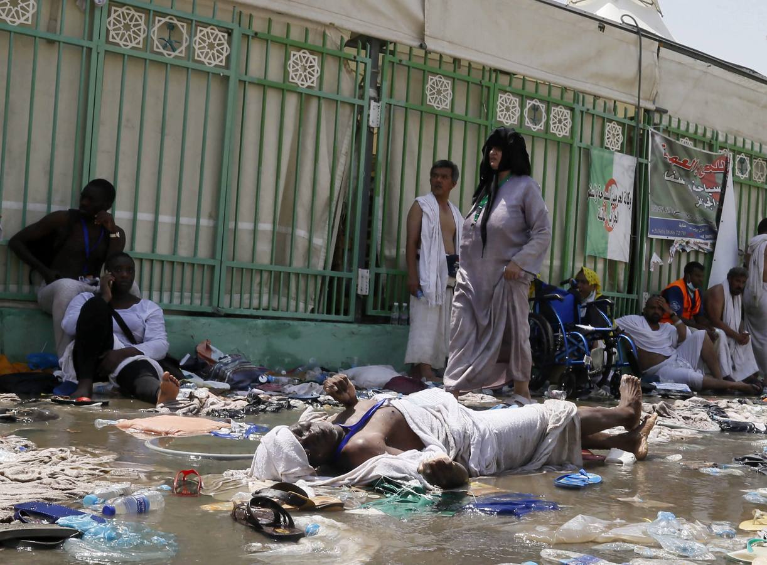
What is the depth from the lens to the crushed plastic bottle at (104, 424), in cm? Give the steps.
Edges: (93, 423), (115, 424)
Real size parallel to the image plane ≈ 11.7 cm
Apparent size = sqrt((115 - 93)^2 + (424 - 423)^2) = 22 px
Focal length ≈ 880 px
Depth = focal length * real size / apparent size = 880 * 11.7 / 22 = 468.0 cm
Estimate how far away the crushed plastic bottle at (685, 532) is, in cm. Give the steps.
Edges: (647, 526), (714, 557)
Real size parallel to the image plane ≈ 25.2 cm
Apparent size = sqrt((714 - 647)^2 + (557 - 526)^2) = 74 px
Depth = focal length * real size / apparent size = 880 * 25.2 / 74 = 299.7 cm
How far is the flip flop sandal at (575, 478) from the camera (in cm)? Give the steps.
Edges: (555, 486), (599, 475)
Real size parallel to the image plane ≈ 20.1 cm
Apparent size = sqrt((599 - 555)^2 + (486 - 475)^2) = 45 px
Depth = focal length * real size / apparent size = 880 * 20.1 / 45 = 393.1 cm
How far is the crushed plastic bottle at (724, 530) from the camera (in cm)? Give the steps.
Edges: (708, 528), (736, 531)
Real size parallel to the image plane ≈ 10.2 cm
Apparent size = sqrt((736 - 708)^2 + (531 - 528)^2) = 28 px
Depth = focal length * real size / apparent size = 880 * 10.2 / 28 = 320.6 cm
